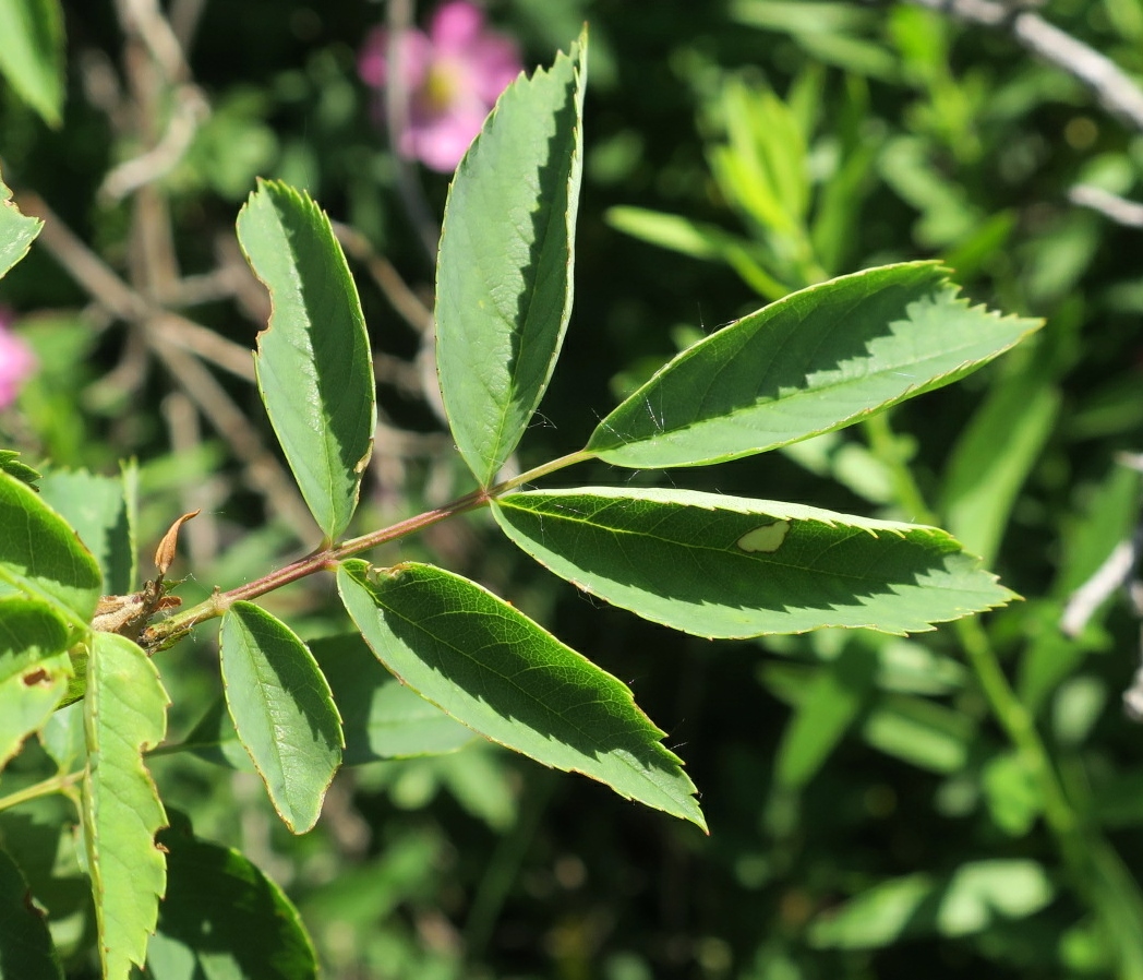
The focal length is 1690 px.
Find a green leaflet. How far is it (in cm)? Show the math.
Position in the image: (748, 560)
Edge pixels: (502, 528), (1009, 597)
Size in the image = √((1009 − 502)² + (597 − 528)²) = 512 px
True size ≈ 3.7 cm
Distance = focal length × true size / size in the image = 1690 × 3.7 / 512 = 12.2 cm
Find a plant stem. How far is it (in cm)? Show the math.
Position in the image: (347, 550)
Edge pixels: (147, 636), (590, 454)
Size in the image = √((590 − 147)² + (636 − 454)²) = 479 px
True size ≈ 3.5 cm
Distance = focal length × true size / size in the image = 1690 × 3.5 / 479 = 12.3 cm
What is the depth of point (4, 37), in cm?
18.8
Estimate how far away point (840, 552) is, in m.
0.121
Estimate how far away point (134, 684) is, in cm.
11.4
